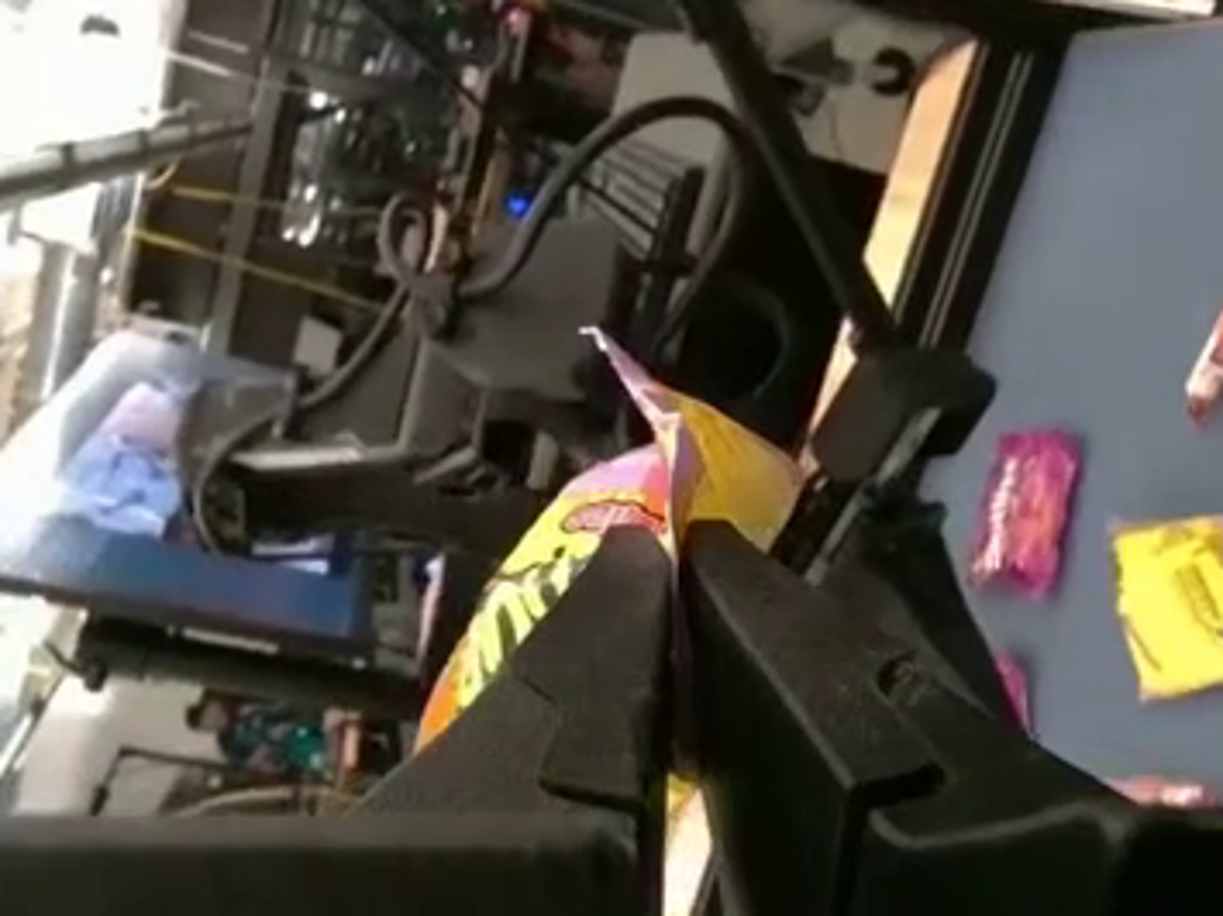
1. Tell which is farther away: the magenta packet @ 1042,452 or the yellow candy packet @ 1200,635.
magenta packet
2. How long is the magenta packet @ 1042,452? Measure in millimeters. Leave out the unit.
76
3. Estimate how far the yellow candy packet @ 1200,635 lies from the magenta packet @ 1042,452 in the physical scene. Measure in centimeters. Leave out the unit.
14.6
